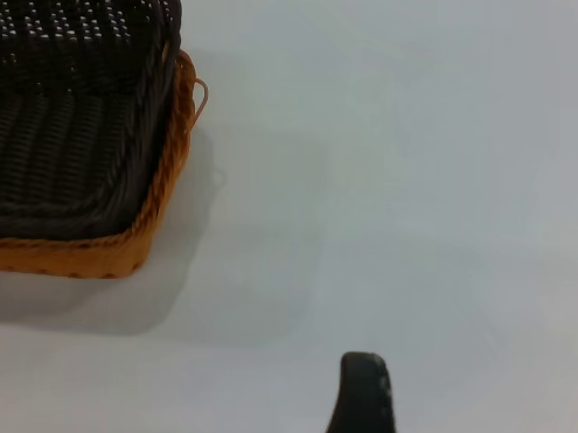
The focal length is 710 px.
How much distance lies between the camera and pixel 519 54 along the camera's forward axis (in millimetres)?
645

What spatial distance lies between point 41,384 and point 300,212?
0.22 meters

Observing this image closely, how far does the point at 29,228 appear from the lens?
427 mm

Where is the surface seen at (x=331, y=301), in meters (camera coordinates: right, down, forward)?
(0.030, 0.061, 0.510)

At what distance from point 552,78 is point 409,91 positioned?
128mm

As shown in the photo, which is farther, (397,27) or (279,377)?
(397,27)

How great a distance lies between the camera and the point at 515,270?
0.53 m

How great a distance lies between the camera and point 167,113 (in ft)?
1.65

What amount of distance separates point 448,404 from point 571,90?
31.2 centimetres

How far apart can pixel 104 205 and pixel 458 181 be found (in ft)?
0.93

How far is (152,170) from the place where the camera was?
0.48 metres

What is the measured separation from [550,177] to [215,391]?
1.026ft

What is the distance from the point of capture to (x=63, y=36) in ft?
1.78

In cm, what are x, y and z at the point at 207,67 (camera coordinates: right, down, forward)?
(-7.3, -13.3, 62.9)

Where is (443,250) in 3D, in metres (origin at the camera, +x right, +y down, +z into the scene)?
(0.115, 0.025, 0.535)

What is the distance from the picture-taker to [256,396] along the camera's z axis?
0.47m

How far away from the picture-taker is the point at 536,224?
54.8 cm

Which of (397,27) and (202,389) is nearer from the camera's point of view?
(202,389)

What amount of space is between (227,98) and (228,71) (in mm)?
31

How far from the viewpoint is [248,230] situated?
54.0 centimetres
